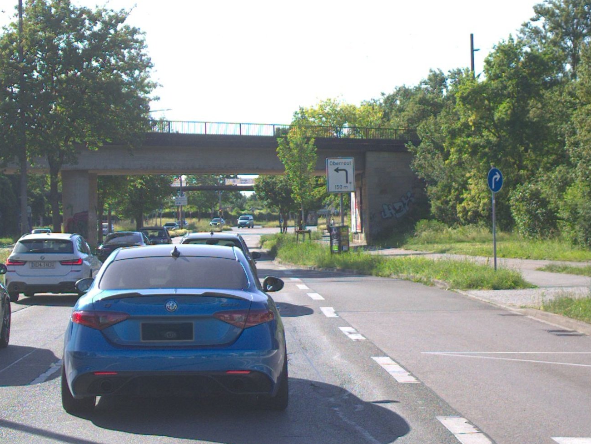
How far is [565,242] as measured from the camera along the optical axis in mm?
54263

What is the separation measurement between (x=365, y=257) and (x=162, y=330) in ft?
143

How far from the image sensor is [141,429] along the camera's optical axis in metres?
12.3

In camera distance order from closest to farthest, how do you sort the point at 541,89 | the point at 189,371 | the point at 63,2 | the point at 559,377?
the point at 189,371, the point at 559,377, the point at 63,2, the point at 541,89

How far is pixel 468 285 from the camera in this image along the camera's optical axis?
38.5 m

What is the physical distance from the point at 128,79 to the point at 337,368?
145 ft

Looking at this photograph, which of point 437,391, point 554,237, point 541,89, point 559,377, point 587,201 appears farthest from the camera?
point 541,89

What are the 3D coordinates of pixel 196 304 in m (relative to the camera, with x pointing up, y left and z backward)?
(-0.62, 0.76, -11.85)

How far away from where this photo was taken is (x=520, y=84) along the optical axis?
260 ft

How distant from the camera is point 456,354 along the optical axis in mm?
19919

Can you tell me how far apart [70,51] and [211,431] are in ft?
163

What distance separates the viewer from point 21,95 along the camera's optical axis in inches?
2368

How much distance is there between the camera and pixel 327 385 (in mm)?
15979

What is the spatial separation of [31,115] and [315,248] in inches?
484

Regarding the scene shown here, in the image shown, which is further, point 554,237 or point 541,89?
point 541,89

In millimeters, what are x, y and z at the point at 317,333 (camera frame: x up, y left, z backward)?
(-1696, -334, -23911)

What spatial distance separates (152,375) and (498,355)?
889cm

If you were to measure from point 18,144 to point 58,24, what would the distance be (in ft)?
18.2

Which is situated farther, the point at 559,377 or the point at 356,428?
the point at 559,377

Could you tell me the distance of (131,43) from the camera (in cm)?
6227

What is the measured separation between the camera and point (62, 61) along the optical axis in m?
60.2

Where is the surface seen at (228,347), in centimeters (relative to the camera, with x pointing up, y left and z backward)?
(-95, 51, -1187)

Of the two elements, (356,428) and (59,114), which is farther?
(59,114)
